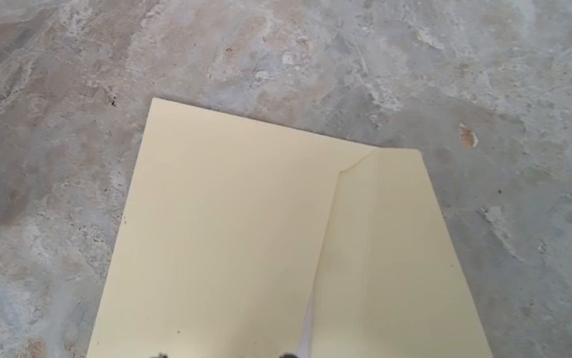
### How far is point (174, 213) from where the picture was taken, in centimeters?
18.5 centimeters

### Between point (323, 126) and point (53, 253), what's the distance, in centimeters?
13.8 centimeters

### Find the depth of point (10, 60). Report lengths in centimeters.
19.1 centimeters

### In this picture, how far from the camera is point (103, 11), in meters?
0.204 meters

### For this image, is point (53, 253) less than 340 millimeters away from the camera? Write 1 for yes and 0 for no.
1

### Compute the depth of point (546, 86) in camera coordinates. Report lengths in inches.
9.1 inches

